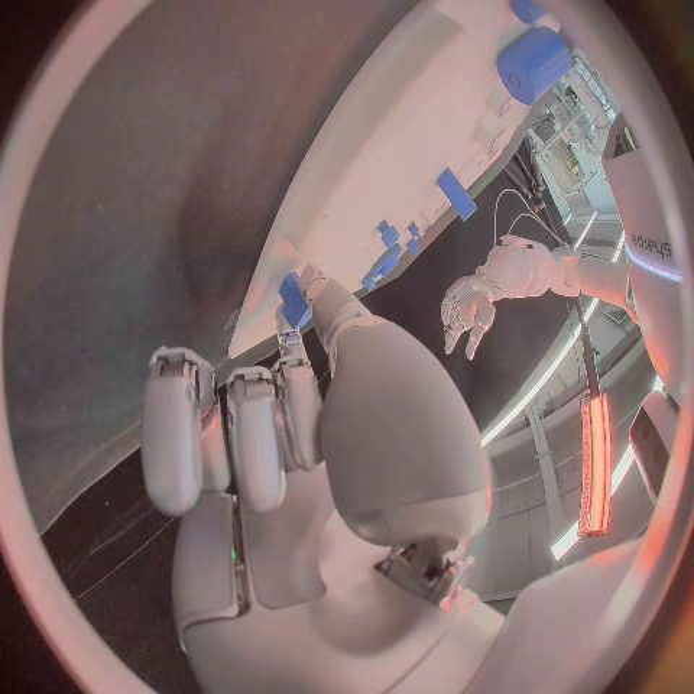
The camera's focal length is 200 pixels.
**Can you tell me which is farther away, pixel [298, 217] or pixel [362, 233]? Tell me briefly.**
Comparing how far pixel [298, 217] and pixel [362, 233] are from the camera, the farther is pixel [362, 233].

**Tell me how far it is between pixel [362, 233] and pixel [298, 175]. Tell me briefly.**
The estimated distance from pixel [298, 175] to pixel [362, 233] is 6.3 centimeters.

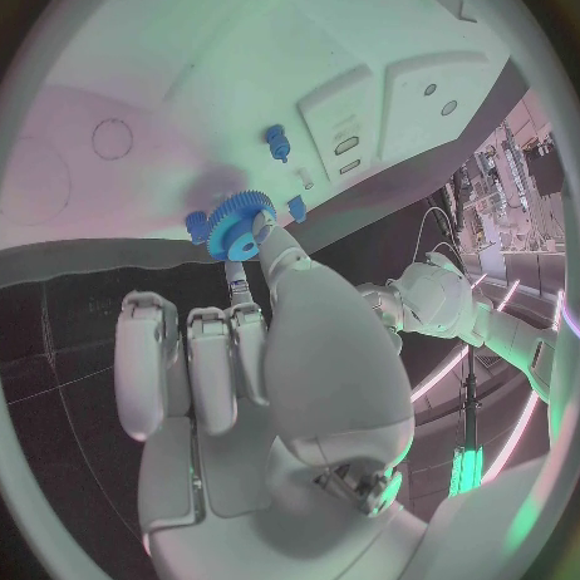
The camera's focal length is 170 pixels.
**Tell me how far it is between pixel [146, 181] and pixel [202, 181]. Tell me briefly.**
The estimated distance from pixel [202, 181] to pixel [146, 181] is 4.4 centimeters.

